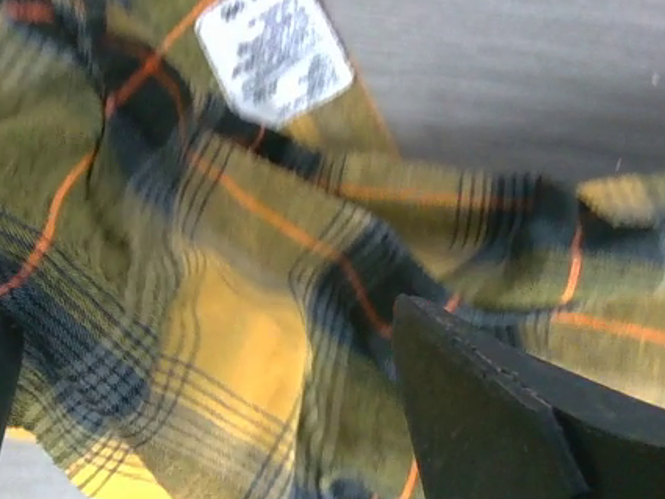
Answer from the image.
The distance from the camera to pixel (362, 233) is 200 millimetres.
Measured from the camera, pixel (285, 50) is 239 millimetres away.
Pixel (340, 498) is at a depth of 189 millimetres.
From the viewpoint of this photo, pixel (645, 382) is 216 millimetres away.
Straight-line distance, pixel (340, 498) to pixel (246, 141): 119 millimetres.
Pixel (409, 199) appears at a camera distance of 242 millimetres.
A straight line from pixel (362, 233) to pixel (443, 97) would be 90 millimetres long.
Along the camera's viewing axis, pixel (246, 141) is 234 millimetres out.
